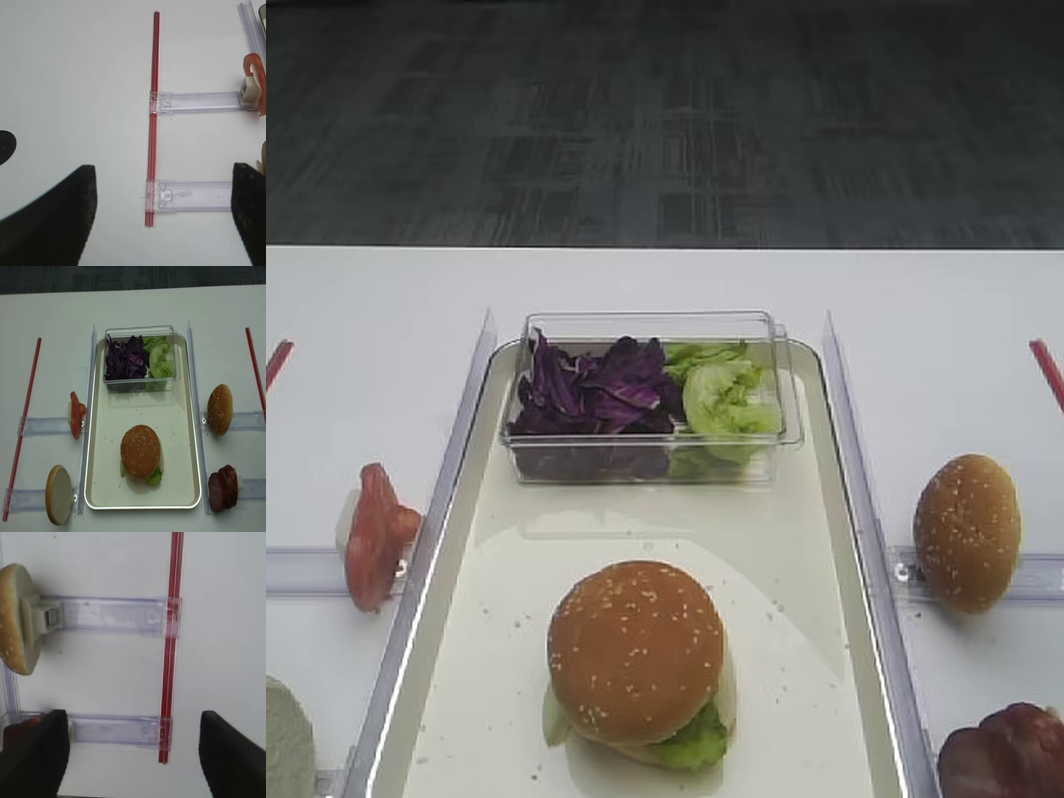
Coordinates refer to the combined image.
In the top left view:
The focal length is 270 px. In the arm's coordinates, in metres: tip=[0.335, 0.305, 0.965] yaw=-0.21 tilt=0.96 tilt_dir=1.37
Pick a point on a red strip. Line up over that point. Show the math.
Red strip: at (153, 111)
Spot straight below the gripper: (167, 251)
Offset right in the picture: about -0.015 m
Offset up in the picture: about 0.181 m
Picture right, in the arm's axes = (cos(yaw), sin(yaw)) = (cos(-0.21), sin(-0.21)) = (0.978, -0.208)
Picture up, in the arm's axes = (-sin(yaw), cos(yaw)) = (0.208, 0.978)
Move = offset right * picture right + offset up * picture up = -0.015 * (0.978, -0.208) + 0.181 * (0.208, 0.978) = (0.023, 0.180) m
Target = tip + move = (0.335, 0.305) + (0.023, 0.180) = (0.358, 0.485) m
Length of the move = sqrt(0.023^2 + 0.180^2) = 0.181 m
Lined up already (within 0.02 m)? 0.181 >= 0.02, so no
